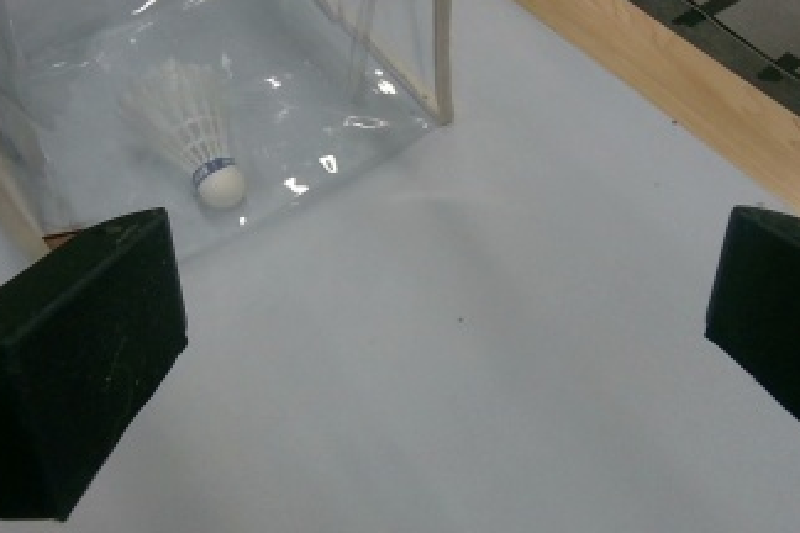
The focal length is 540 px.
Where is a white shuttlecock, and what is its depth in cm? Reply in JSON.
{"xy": [174, 107], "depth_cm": 35.2}
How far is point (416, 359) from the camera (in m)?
0.272
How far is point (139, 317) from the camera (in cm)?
7.6
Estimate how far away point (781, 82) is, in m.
1.302
